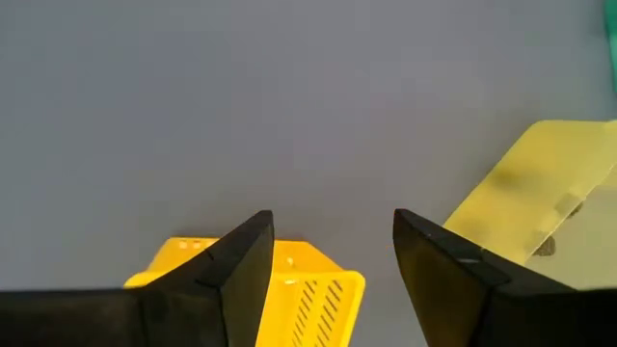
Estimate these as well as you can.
**Within 50 millimeters, is the end effector aimed at the yellow basket @ <315, 290>? (Y/N)**
N

**Along the gripper's pointing direction, how far is the fingertip plane from the yellow basket @ <315, 290> in mm? A rough figure will do. Number only.**
65

